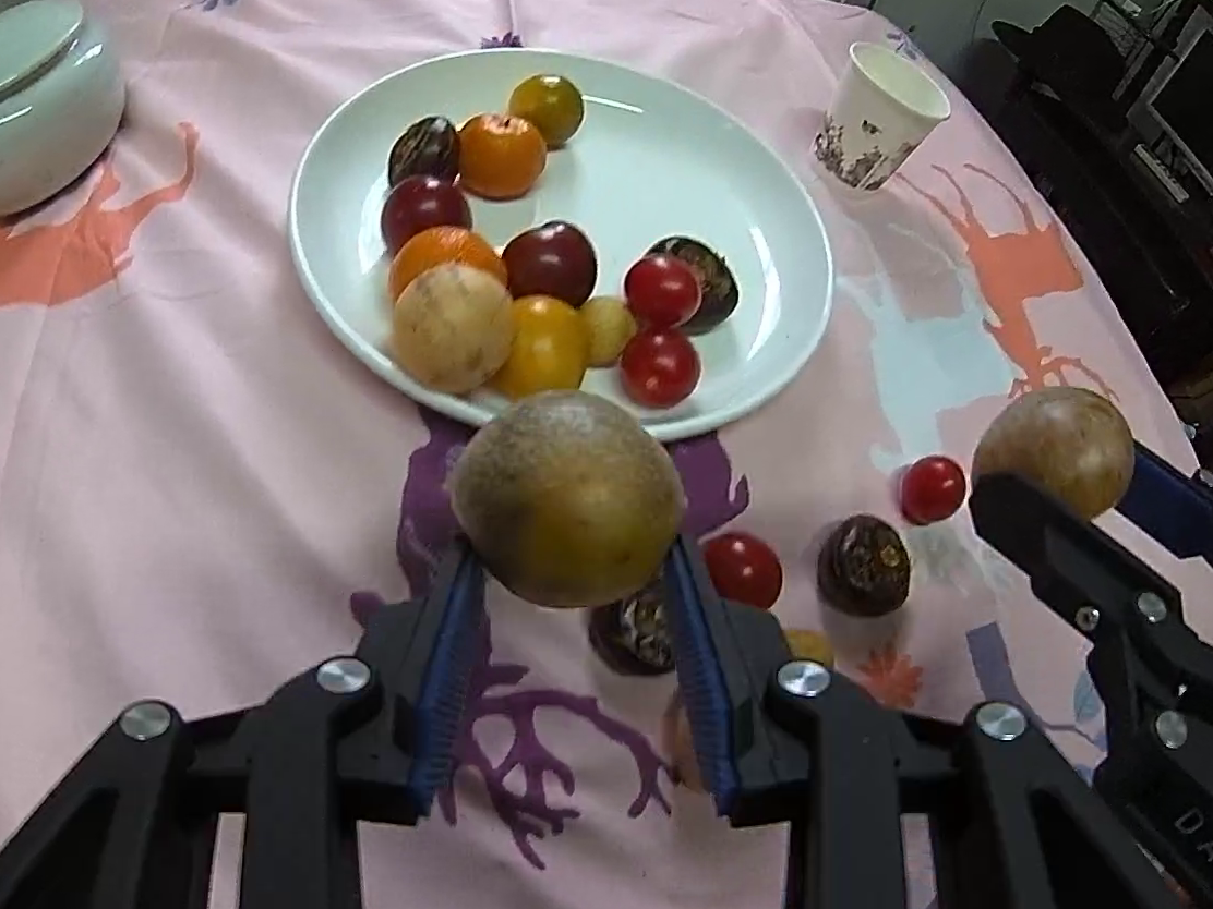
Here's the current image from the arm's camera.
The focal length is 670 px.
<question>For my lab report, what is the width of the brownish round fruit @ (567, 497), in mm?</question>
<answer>39 mm</answer>
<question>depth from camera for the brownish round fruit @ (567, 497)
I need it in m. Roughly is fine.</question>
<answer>0.11 m</answer>
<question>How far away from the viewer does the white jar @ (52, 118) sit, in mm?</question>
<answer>247 mm</answer>
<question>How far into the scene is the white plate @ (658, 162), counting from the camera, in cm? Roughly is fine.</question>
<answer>36 cm</answer>
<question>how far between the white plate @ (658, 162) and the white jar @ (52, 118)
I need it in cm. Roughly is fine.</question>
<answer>34 cm</answer>
